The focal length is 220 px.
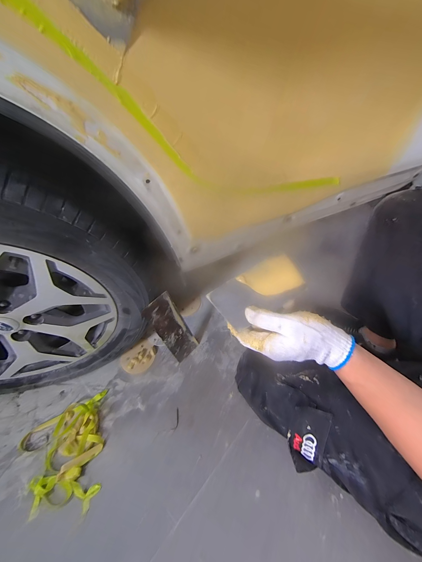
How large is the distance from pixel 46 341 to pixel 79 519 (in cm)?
43.0

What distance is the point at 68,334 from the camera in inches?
22.16

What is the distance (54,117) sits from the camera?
0.825ft

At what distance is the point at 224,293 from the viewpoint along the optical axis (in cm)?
33.5

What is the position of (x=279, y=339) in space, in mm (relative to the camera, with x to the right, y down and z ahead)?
(93, 81, 301)

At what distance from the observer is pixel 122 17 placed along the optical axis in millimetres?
207

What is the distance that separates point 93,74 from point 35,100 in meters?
0.069

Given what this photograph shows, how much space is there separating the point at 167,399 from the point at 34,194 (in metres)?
0.598

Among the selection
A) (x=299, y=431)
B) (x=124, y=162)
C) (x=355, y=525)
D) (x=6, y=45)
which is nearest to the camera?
(x=6, y=45)

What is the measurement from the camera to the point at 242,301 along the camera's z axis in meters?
0.335

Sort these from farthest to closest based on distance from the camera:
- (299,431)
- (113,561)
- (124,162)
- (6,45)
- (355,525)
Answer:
(355,525)
(113,561)
(299,431)
(124,162)
(6,45)

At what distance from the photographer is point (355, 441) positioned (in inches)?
13.30

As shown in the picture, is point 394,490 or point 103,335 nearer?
point 394,490

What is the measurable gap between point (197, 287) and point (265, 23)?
2.380 ft

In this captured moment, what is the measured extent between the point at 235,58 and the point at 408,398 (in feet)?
1.617

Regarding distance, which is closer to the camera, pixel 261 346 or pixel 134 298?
pixel 261 346

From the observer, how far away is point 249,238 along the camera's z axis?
1.858 feet

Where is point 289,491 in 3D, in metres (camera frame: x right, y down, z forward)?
(0.188, 0.507, 0.529)

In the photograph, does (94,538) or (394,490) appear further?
(94,538)

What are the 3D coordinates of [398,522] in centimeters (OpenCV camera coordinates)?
(28.2, 36.2, 32.9)

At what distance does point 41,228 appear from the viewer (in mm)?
347

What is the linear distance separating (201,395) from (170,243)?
1.572 feet

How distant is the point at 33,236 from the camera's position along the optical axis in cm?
34.9
